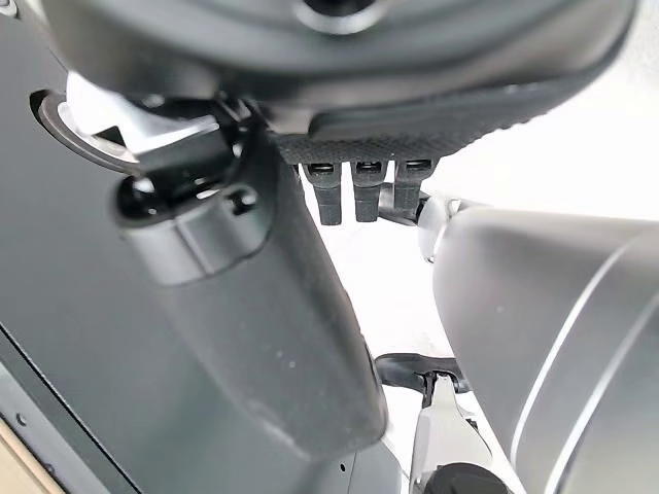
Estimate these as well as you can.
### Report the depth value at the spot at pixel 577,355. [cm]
It's about 11.2cm away.

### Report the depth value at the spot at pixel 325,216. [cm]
It's about 18.0cm away.

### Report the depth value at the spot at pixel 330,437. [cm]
It's about 8.7cm away.

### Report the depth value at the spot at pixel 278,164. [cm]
It's about 6.5cm away.

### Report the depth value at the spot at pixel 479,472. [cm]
It's about 33.3cm away.

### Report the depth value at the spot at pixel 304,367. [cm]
It's about 7.5cm away.

